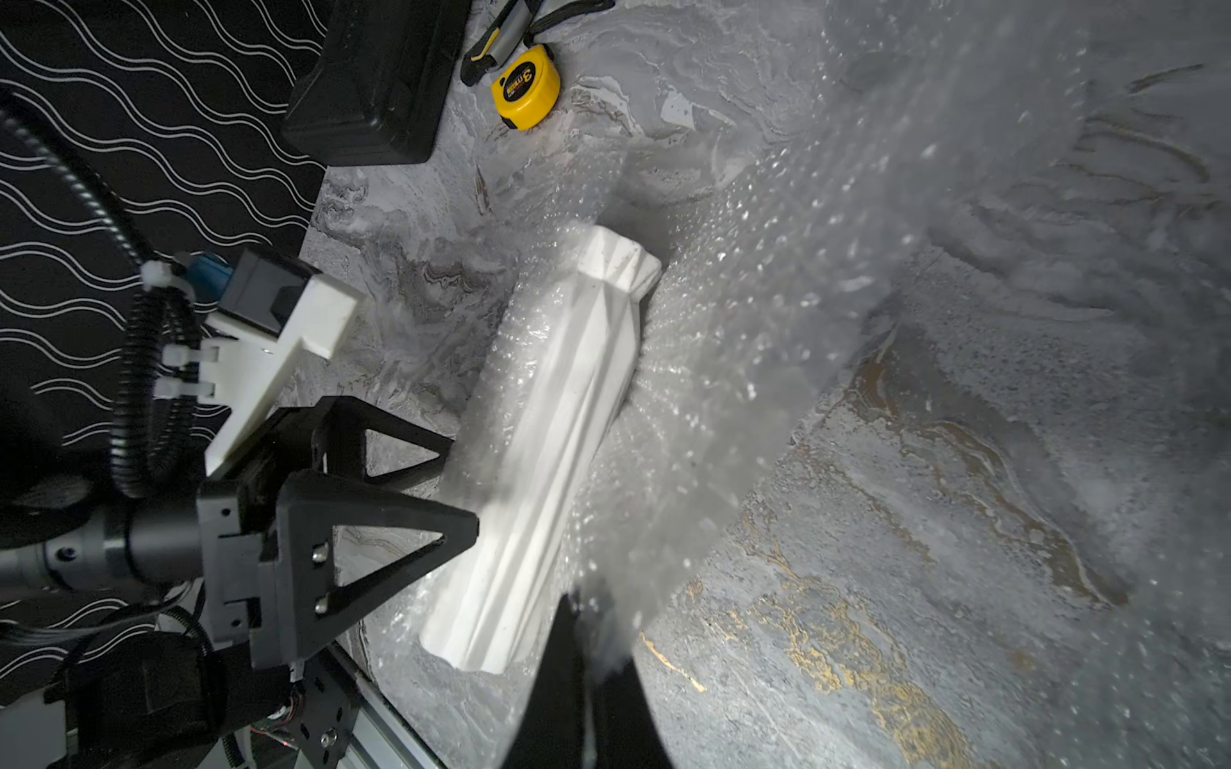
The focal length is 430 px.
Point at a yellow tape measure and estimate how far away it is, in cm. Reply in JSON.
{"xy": [527, 86], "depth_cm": 35.8}
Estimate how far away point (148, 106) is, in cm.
47.0
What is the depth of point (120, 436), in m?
0.174
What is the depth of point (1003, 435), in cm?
20.3
